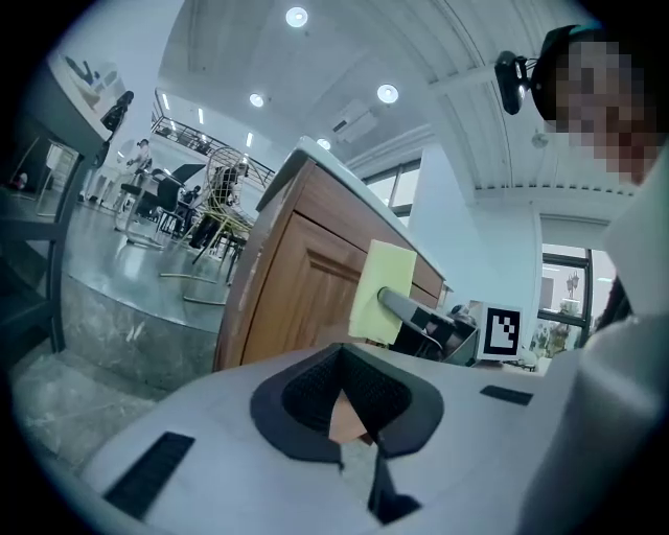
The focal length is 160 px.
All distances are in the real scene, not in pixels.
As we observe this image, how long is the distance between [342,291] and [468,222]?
9.984 feet

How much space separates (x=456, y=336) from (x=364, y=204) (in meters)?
0.22

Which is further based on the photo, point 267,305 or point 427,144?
point 427,144

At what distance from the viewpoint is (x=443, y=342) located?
0.15 metres

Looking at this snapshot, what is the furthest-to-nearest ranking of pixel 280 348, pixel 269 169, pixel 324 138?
pixel 269 169, pixel 324 138, pixel 280 348

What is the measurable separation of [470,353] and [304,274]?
0.715 feet

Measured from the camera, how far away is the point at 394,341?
0.21m

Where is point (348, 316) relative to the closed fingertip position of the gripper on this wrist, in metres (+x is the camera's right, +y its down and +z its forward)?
(0.011, 0.030, 0.146)

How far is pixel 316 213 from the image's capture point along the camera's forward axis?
0.635 feet

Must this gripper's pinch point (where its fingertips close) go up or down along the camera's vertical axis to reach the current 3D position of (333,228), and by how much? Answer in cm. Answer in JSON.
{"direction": "up", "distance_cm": 10.5}

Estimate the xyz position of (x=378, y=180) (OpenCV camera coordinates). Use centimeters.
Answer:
(141.5, -292.6, 489.3)

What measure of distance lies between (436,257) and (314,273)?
287.7 centimetres

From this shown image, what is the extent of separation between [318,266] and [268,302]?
0.08 metres

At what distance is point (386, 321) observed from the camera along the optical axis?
210 millimetres

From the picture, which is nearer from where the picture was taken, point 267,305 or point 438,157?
point 267,305

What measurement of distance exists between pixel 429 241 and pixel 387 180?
2.98 meters

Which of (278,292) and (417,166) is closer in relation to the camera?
(278,292)

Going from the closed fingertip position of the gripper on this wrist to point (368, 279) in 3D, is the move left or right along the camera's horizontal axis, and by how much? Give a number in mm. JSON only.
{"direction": "right", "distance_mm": 36}

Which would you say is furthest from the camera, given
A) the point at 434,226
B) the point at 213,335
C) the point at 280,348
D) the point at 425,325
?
the point at 434,226

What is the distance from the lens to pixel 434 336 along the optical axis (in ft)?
0.53

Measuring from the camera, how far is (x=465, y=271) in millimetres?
2041

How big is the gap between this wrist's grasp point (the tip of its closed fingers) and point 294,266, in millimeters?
112

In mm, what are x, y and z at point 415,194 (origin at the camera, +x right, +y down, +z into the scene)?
(1786, -1631, 3216)

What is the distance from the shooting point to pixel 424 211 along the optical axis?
2.91 metres

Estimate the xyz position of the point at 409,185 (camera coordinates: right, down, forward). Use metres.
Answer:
(1.976, -2.221, 3.848)

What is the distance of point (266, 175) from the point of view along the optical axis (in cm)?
533.6

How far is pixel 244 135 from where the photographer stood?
167.74 inches
